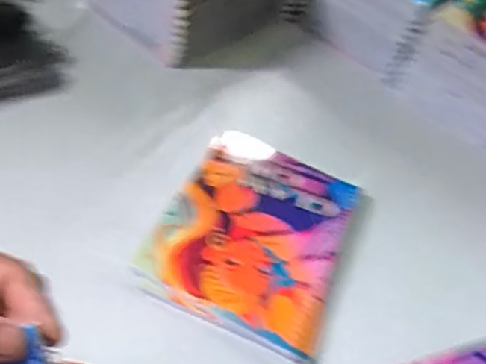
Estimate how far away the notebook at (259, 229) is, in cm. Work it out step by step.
Edges: (141, 245), (319, 328)
Physical size: about 17.4 cm
Size in pixels = sqrt((319 - 141)^2 + (328 - 245)^2) = 196 px
Focal length: about 590 px
Distance from the camera = focal length * physical size / size in pixels = 590 * 17.4 / 196 = 52.4 cm
